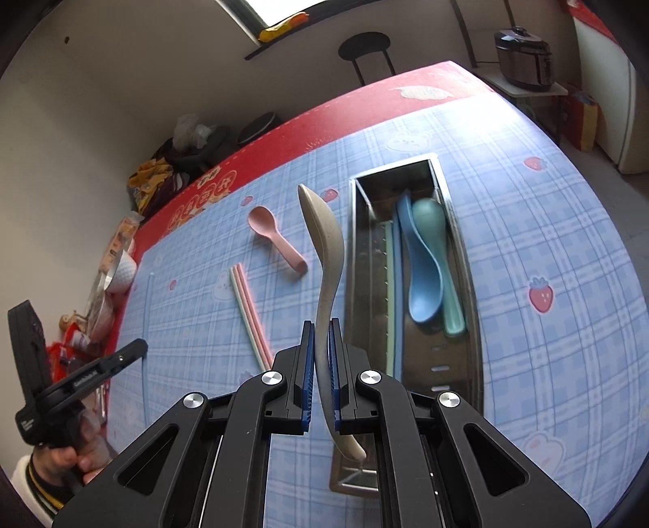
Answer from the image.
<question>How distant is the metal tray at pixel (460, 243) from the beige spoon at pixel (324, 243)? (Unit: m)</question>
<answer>Looks like 0.104 metres.</answer>
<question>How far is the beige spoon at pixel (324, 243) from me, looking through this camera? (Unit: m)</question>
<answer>About 0.133 metres.</answer>
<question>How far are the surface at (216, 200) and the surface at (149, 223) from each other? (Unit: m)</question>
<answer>It comes to 0.505 metres.</answer>
